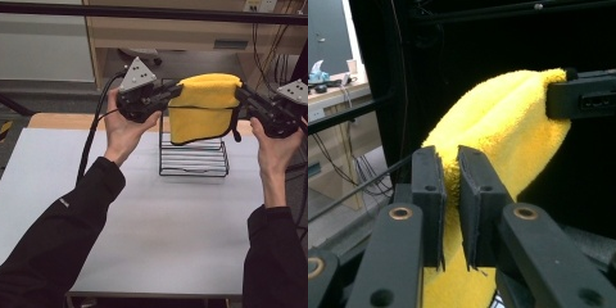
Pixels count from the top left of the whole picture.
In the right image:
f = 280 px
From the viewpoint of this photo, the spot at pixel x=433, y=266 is 9 cm away.
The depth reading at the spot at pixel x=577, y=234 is 132 cm.
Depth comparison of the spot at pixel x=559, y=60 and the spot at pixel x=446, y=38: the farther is the spot at pixel x=446, y=38.
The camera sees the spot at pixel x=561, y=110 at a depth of 19 cm.
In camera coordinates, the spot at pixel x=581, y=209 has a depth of 129 cm.
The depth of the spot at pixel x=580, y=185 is 125 cm.
